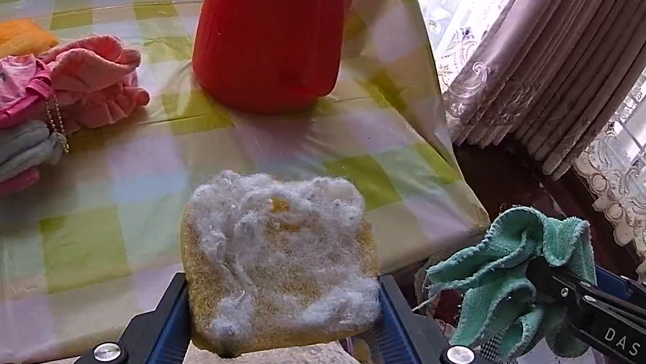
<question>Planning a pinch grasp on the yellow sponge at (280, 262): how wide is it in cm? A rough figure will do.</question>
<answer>6 centimeters</answer>
